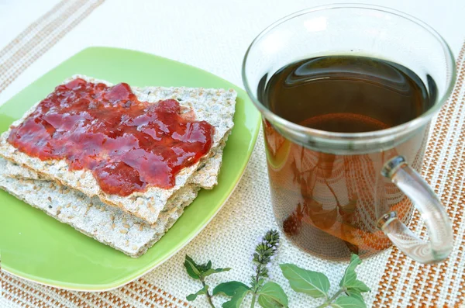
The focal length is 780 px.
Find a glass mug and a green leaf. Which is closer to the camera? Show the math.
Glass mug: pixel (353, 165), depth: about 30.4 cm
Green leaf: pixel (306, 281), depth: about 33.9 cm
Comparison: 30.4 < 33.9
Closer: glass mug
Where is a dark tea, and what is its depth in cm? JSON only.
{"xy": [337, 180], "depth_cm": 31.4}
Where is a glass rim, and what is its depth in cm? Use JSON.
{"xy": [354, 135], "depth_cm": 28.2}
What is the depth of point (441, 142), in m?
0.41
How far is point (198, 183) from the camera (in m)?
0.38
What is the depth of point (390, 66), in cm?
34.2
